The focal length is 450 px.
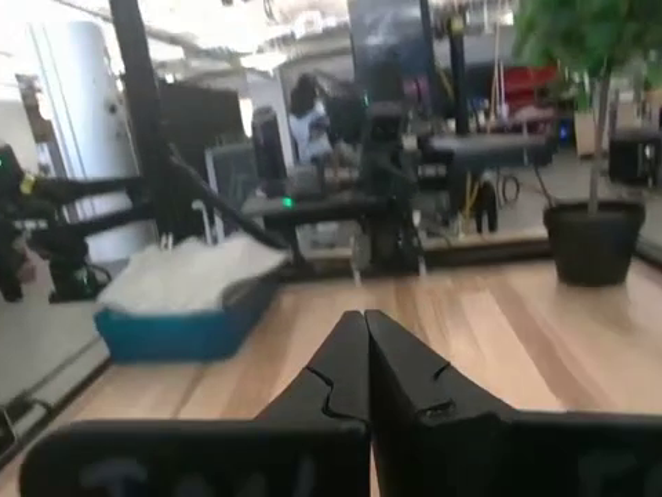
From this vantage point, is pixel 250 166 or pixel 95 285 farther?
pixel 250 166

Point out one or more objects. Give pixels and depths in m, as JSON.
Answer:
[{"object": "blue bin", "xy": [182, 336], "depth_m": 0.530}]

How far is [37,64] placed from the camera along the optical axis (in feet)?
13.407

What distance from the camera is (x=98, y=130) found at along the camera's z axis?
14.229 feet

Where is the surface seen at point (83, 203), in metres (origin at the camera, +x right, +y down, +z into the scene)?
(-0.497, -0.090, 0.875)

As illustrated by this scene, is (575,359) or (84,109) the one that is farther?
(84,109)

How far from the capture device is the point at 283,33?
15.411 ft

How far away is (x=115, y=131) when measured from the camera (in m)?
4.401

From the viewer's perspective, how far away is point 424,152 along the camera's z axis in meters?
0.603

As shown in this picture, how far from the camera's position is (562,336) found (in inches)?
19.43

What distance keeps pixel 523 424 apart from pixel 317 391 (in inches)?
1.34

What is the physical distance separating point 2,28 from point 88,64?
0.972 metres

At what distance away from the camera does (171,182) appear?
2.463 ft

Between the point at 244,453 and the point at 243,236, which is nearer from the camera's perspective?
the point at 244,453

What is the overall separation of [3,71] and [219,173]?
3.340 meters

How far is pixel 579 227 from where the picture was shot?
0.574m

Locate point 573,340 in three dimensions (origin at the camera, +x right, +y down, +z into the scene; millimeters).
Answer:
(257, 97, 482)

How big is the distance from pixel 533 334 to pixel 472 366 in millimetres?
96
